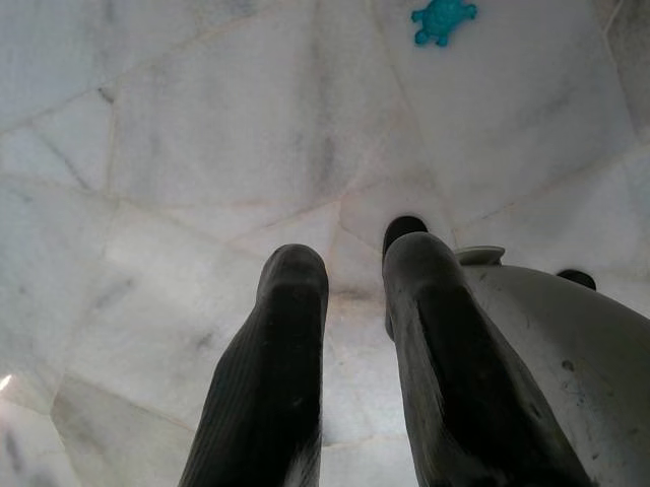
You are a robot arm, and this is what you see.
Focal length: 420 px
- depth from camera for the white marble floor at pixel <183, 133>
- ~656 mm
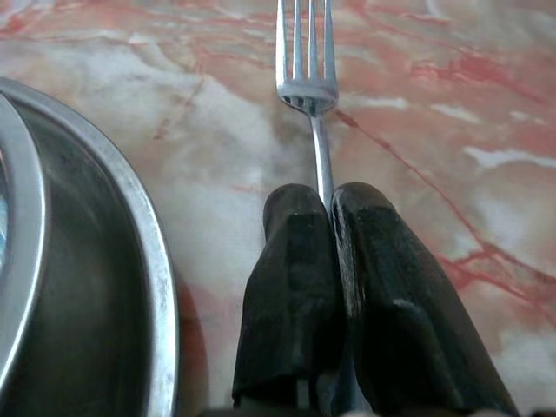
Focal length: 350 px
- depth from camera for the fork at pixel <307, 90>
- ~150 mm
